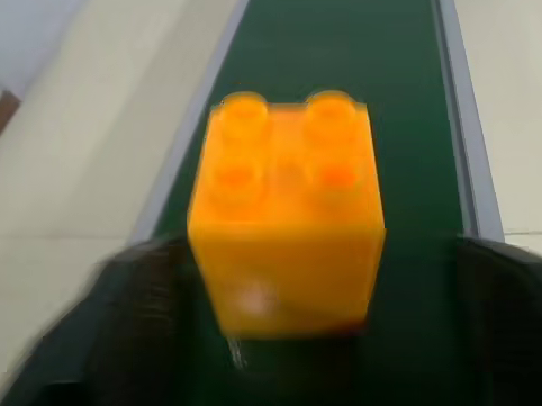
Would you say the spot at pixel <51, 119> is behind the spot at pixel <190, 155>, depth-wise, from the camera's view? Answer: Yes
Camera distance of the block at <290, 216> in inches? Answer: 2.8 inches
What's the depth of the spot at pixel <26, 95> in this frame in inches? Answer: 11.8 inches
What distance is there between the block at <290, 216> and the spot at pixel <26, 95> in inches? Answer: 11.5 inches
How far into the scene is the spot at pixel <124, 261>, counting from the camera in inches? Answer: 3.3 inches
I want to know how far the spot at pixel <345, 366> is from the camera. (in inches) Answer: 3.3 inches
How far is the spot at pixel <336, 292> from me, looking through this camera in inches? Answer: 3.2 inches
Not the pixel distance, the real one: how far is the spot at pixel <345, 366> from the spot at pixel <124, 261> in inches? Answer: 1.8 inches
